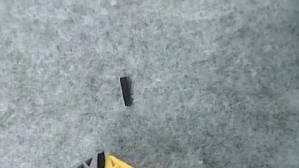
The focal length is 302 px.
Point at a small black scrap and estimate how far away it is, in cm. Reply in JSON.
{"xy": [126, 90], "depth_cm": 13.6}
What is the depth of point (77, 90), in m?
0.14
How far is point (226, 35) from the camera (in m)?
0.13
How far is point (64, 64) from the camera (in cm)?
14.1
